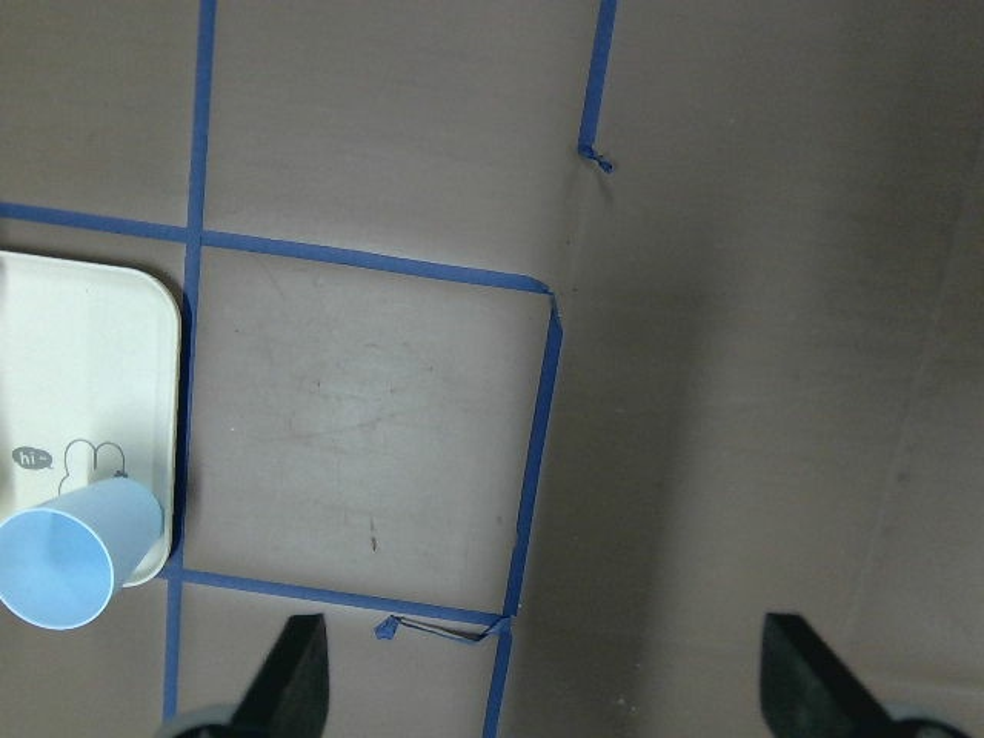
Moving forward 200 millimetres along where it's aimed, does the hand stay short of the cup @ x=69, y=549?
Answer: Yes
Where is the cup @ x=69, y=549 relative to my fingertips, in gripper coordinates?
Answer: Left by 0.299 metres, down by 0.096 metres, forward by 0.304 metres
